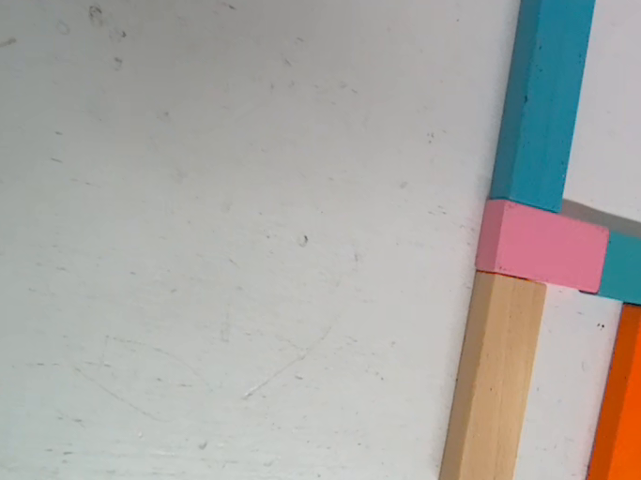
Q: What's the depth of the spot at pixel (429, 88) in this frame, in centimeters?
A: The camera is 25.2 cm from the spot at pixel (429, 88).
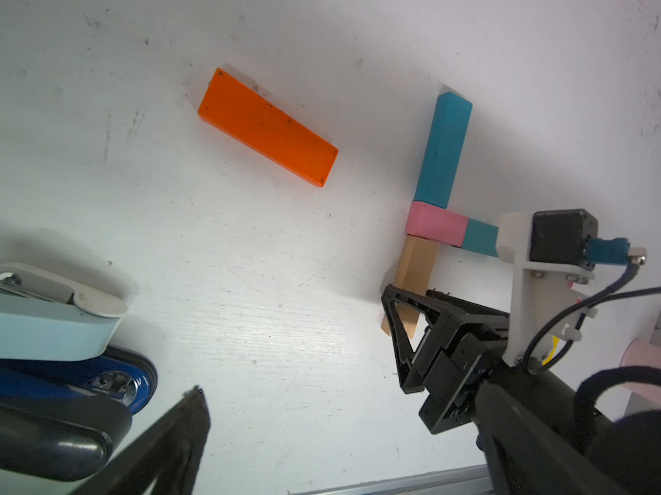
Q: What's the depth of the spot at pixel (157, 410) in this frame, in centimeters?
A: The camera is 20.8 cm from the spot at pixel (157, 410).
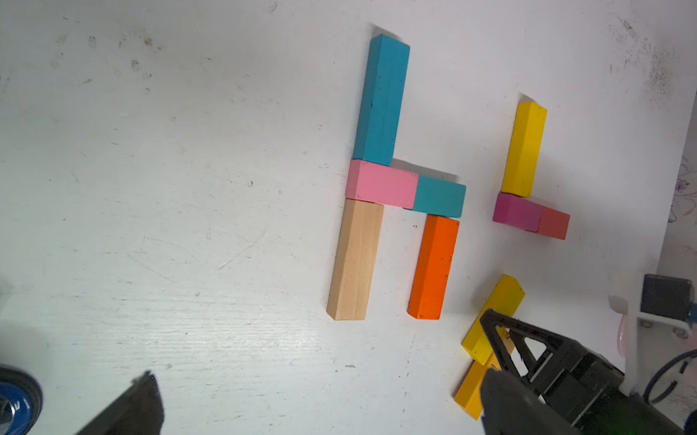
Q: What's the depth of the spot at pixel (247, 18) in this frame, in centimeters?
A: The camera is 20.4 cm from the spot at pixel (247, 18).
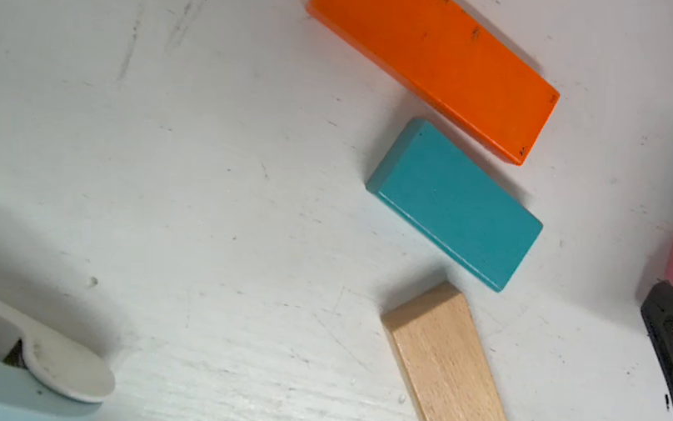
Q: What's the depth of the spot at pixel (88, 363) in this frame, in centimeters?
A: The camera is 18.1 cm from the spot at pixel (88, 363).
